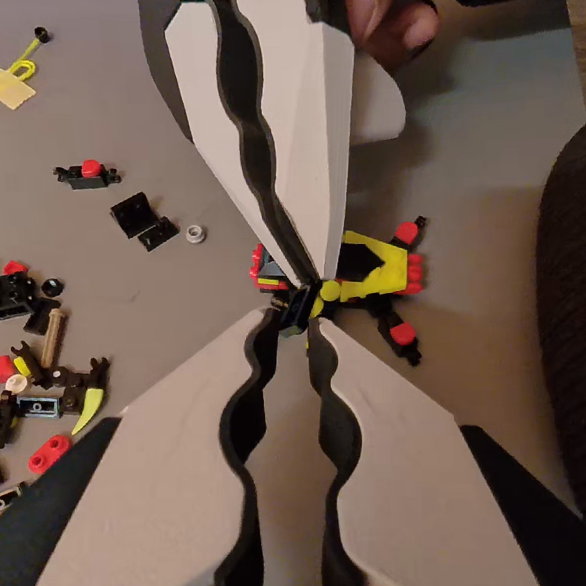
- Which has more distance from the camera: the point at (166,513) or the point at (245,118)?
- The point at (245,118).
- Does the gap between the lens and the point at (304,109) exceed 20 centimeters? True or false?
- False.
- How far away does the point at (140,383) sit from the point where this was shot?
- 20.2 centimeters.
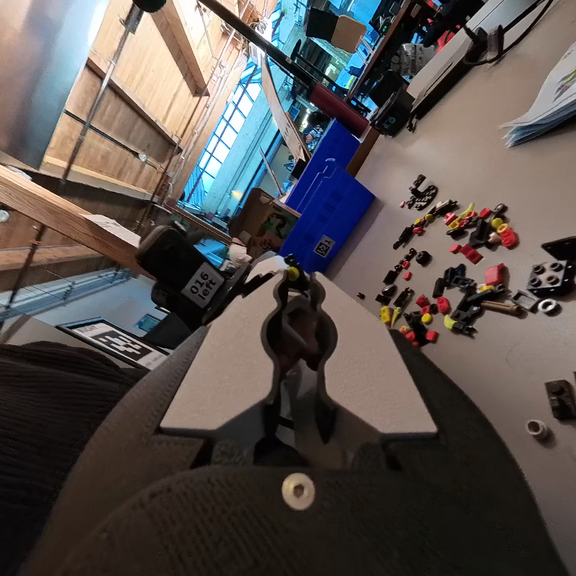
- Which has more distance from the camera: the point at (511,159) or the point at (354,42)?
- The point at (354,42).
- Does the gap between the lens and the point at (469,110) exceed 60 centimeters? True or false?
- False.
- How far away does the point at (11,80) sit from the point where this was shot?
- 199.3 centimeters.
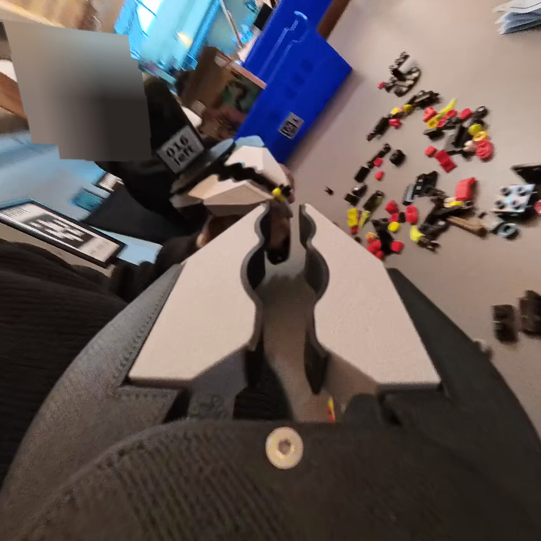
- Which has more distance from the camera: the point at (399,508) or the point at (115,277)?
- The point at (115,277).
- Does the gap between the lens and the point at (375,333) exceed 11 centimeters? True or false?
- False.
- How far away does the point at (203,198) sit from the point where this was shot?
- 21.9 centimeters.
